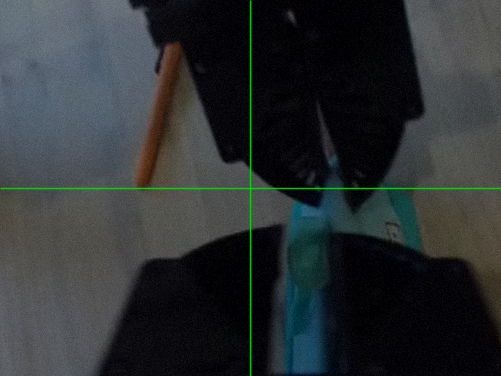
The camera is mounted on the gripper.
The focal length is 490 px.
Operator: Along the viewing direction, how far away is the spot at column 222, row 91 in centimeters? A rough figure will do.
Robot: 18
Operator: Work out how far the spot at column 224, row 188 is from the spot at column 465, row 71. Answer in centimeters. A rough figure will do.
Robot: 17
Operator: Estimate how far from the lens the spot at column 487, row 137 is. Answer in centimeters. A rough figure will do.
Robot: 29
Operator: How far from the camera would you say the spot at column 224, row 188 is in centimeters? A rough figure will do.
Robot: 33
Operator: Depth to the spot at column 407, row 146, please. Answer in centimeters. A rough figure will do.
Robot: 30
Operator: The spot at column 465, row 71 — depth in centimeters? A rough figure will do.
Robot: 30
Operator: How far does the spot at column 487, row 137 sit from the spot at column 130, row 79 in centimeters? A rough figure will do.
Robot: 25
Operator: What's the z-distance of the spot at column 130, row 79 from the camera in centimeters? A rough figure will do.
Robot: 37
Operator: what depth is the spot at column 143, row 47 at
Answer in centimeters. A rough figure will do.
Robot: 37
